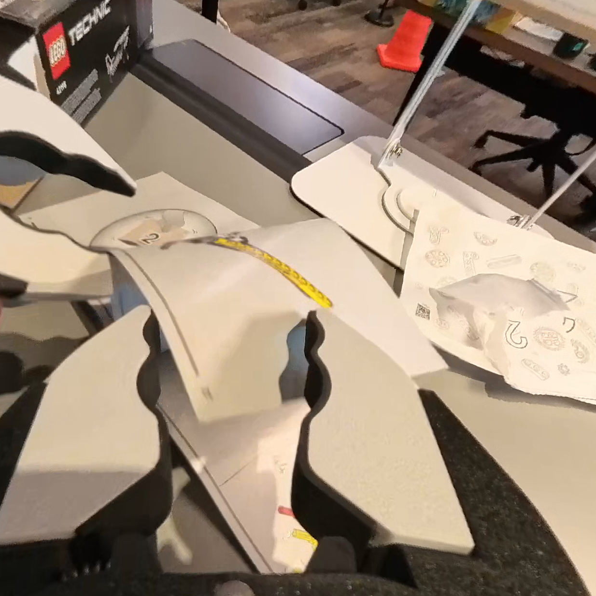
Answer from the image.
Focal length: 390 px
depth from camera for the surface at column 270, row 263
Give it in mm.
154 millimeters

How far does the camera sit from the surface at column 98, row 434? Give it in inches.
2.8 inches

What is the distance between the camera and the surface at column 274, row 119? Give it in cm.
45.0 centimeters

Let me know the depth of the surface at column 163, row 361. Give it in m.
0.213 meters

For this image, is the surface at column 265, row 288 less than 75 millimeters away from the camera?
Nope

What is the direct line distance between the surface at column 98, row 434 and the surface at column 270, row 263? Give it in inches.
3.8 inches

